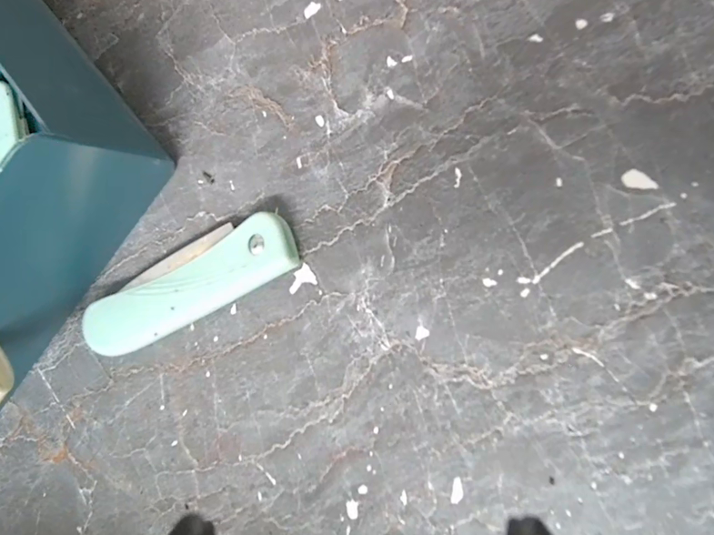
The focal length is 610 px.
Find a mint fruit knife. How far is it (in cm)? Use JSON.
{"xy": [244, 255], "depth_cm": 21.4}
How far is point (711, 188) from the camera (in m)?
0.166
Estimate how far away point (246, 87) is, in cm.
23.1
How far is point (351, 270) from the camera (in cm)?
20.7
